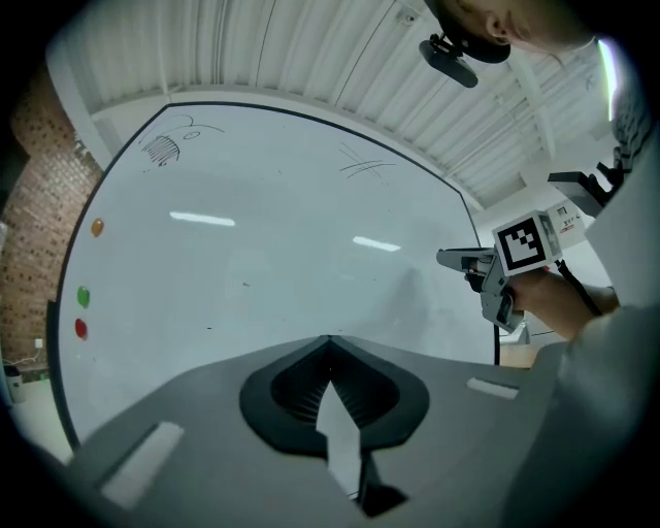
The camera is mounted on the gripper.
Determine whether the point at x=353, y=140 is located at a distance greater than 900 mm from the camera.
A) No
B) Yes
A

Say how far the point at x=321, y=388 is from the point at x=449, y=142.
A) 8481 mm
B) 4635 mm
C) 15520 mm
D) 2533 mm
D

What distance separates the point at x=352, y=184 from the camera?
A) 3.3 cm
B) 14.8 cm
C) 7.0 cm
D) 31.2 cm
D

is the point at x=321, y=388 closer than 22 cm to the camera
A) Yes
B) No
A

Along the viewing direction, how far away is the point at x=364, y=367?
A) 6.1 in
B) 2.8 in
B

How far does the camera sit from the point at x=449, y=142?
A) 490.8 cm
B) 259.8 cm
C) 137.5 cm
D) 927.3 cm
C

